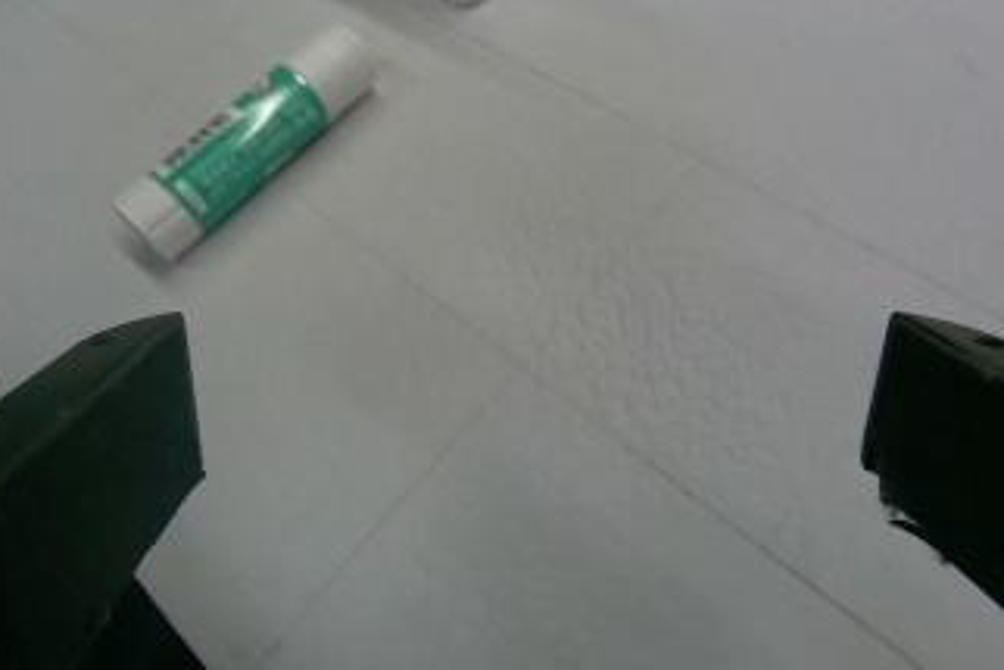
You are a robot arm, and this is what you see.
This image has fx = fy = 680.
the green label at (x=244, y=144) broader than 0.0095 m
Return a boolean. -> True
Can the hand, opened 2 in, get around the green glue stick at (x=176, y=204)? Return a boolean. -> True
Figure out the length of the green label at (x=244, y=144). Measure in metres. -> 0.055 m
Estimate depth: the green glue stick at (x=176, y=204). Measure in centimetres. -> 20.5 cm
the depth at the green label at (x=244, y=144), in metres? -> 0.214 m
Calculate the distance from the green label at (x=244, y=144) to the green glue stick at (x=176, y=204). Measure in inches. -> 1.1 in
